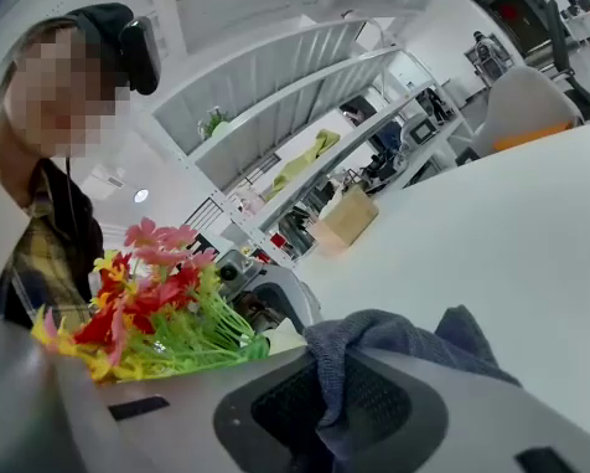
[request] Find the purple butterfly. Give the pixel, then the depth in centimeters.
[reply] no purple butterfly in this image
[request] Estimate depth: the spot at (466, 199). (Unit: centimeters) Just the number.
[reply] 17.4
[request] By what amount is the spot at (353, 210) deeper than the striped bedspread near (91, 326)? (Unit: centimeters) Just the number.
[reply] striped bedspread not found
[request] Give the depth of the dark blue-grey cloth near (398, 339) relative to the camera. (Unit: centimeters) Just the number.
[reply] 8.7
